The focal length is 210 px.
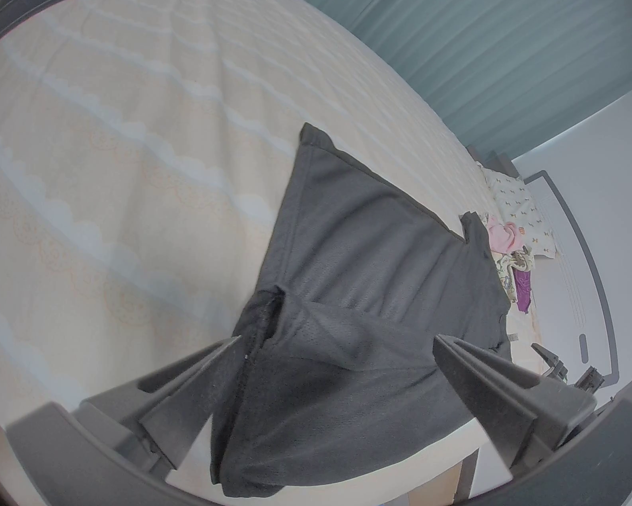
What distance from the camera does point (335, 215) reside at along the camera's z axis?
177mm

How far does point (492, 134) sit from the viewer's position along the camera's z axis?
1174mm

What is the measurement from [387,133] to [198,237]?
365mm

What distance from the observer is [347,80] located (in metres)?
0.34

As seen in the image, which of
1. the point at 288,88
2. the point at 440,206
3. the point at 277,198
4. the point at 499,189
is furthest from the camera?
the point at 499,189

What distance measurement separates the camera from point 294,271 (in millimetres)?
142

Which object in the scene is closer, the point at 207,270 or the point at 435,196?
the point at 207,270

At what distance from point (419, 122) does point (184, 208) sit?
2.311 ft

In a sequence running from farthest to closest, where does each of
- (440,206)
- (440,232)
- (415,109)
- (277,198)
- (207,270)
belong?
1. (415,109)
2. (440,206)
3. (440,232)
4. (277,198)
5. (207,270)

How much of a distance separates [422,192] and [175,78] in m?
0.38

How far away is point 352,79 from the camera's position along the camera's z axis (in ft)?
1.19

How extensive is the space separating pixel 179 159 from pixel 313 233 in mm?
113

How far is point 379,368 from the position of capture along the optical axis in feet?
0.49

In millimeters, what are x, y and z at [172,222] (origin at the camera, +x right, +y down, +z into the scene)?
(-88, -17, 111)

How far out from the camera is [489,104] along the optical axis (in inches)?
38.55

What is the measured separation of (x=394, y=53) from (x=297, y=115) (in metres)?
1.45

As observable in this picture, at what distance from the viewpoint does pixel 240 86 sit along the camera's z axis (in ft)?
0.58

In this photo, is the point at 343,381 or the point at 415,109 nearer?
the point at 343,381

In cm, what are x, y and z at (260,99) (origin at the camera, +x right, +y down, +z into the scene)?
(-6.3, -16.3, 18.6)

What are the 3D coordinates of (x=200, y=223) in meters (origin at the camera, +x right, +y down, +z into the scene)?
(-0.073, -0.018, 0.122)

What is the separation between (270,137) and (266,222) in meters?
0.09

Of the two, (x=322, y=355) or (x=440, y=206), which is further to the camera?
(x=440, y=206)

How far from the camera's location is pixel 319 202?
17.5 cm
